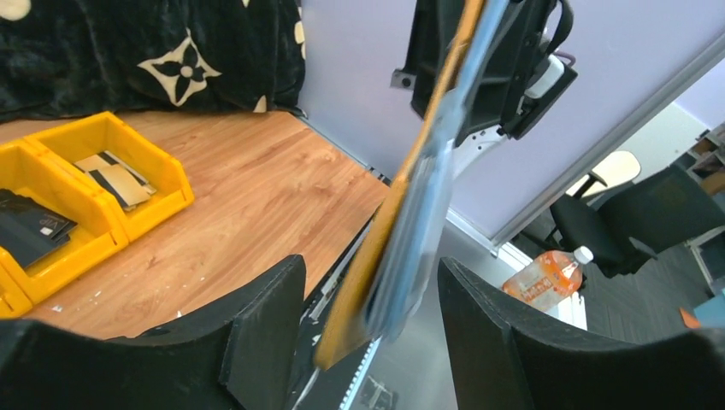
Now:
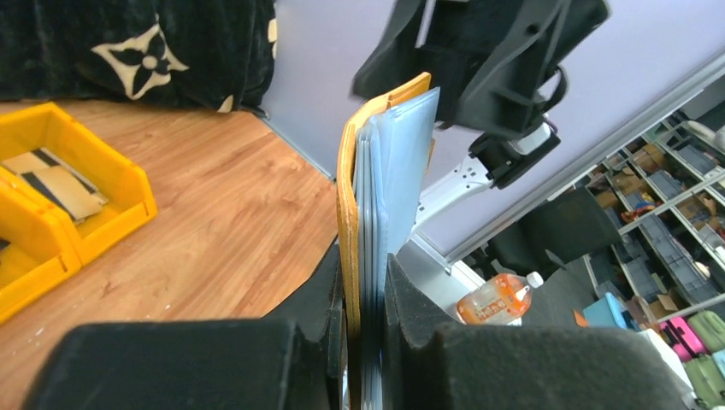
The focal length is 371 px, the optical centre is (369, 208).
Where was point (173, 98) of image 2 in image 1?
[212, 102]
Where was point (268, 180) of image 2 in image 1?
[301, 170]
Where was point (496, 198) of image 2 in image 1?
[540, 170]
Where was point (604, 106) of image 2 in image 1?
[650, 55]
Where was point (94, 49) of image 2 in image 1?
[140, 64]
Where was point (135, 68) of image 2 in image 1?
[175, 78]
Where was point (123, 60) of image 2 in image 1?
[164, 72]
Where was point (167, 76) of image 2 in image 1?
[203, 82]
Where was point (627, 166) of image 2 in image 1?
out of view
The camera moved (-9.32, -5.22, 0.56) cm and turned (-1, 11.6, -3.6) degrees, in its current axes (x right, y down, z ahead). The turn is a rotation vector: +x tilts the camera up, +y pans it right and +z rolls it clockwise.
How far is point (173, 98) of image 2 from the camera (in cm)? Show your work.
Match in image 1: (212, 102)
Lens distortion: small
With the camera's turn undone = (212, 102) rotated by (1, -11.6, 3.6) degrees = (121, 69)
Disparity in x = 121 − 173 = -52 px
Pixels from centre = 121 − 369 = -248 px
Depth = (focal length × move right − pixels from centre × move ahead) / disparity = (371 × (-9.32) − (-248) × 0.56) / (-52) = (-3457.72 − (-138.88)) / (-52) = -3318.84 / (-52) = 63.8 cm
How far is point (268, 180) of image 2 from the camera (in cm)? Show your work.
Match in image 1: (301, 170)
Lens distortion: small
With the camera's turn undone = (301, 170) rotated by (1, -11.6, 3.6) degrees = (222, 154)
Disparity in x = 222 − 268 = -46 px
Pixels from centre = 222 − 369 = -147 px
Depth = (focal length × move right − pixels from centre × move ahead) / disparity = (371 × (-9.32) − (-147) × 0.56) / (-46) = (-3457.72 − (-82.32)) / (-46) = -3375.4 / (-46) = 73.4 cm
